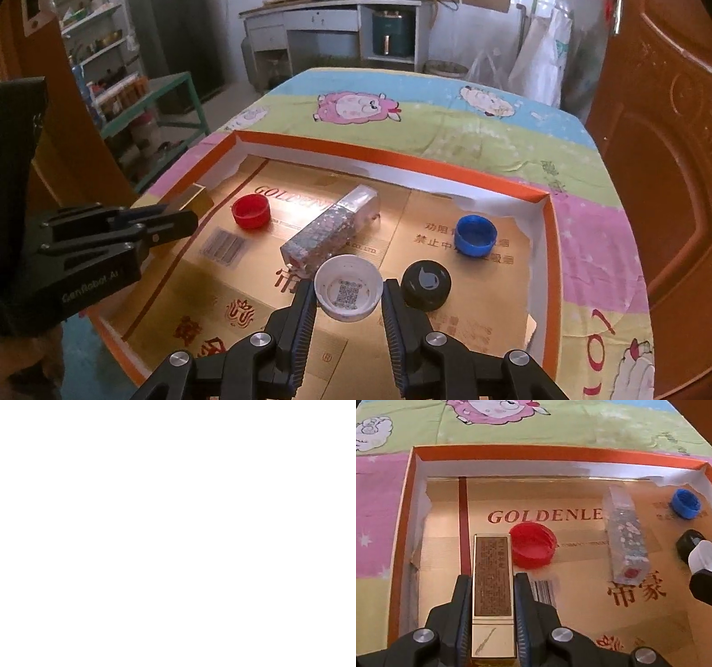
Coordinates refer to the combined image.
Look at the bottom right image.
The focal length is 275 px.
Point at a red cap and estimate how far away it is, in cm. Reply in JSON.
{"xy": [533, 543], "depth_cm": 17.0}
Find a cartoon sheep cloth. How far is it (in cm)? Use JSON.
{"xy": [492, 405], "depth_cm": 31.6}
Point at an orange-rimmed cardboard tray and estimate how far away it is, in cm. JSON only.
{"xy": [558, 452], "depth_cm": 21.2}
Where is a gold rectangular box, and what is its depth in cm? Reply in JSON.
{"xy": [492, 579], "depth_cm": 11.5}
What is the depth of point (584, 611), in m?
0.150
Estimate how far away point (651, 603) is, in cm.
15.4
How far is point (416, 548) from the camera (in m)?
0.171
